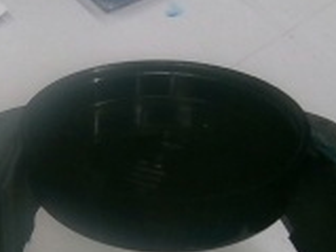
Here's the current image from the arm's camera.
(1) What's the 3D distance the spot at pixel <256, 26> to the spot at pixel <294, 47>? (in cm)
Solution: 2.4 centimetres
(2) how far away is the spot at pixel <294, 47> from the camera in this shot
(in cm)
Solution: 26.0 centimetres
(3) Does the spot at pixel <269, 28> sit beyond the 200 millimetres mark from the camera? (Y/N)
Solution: Y
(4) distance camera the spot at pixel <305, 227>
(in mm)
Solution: 91 millimetres
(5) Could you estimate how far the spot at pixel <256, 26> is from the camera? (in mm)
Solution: 264 millimetres
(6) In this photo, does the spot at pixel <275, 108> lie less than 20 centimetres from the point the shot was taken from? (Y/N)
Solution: Y
